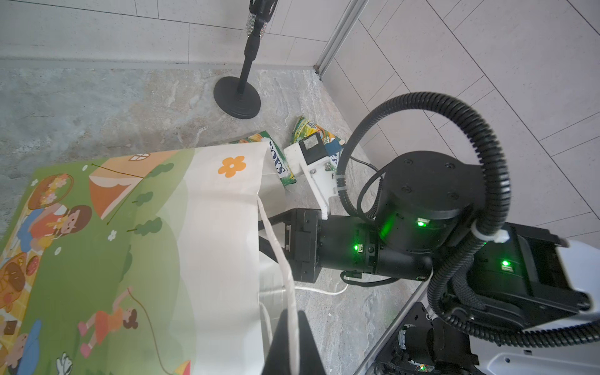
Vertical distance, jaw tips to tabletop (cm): 28.4
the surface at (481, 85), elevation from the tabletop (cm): 27.7
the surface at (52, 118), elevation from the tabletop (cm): 0.0
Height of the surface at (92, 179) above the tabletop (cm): 11.2
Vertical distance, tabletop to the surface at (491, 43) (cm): 32.6
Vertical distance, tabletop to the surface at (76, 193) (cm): 11.1
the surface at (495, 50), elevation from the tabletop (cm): 32.5
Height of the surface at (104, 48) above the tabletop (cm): 0.0
